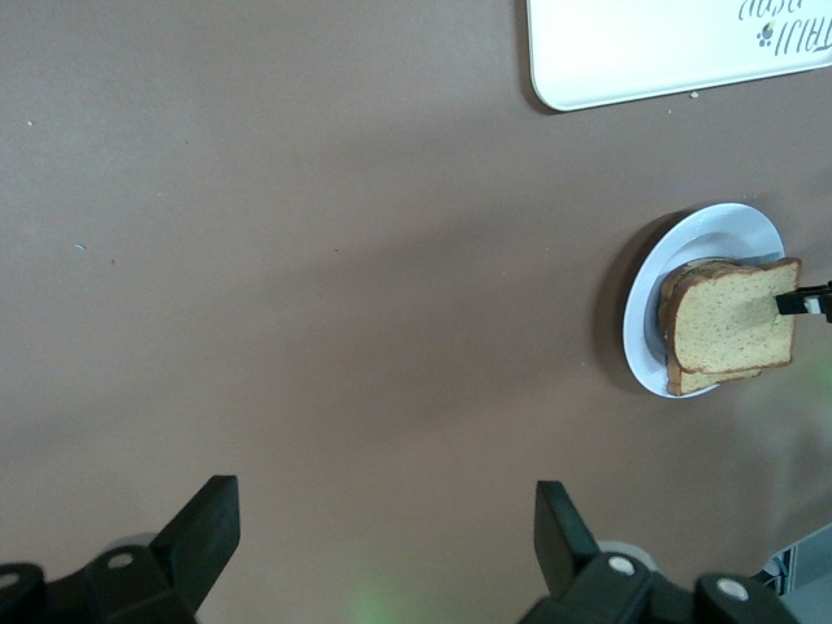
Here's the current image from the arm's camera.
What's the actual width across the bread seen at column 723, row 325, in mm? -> 135 millimeters
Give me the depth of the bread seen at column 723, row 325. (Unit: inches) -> 20.4 inches
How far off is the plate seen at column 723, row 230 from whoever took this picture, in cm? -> 52.6 centimeters
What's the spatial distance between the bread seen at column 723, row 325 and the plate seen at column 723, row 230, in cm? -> 10.0 centimeters
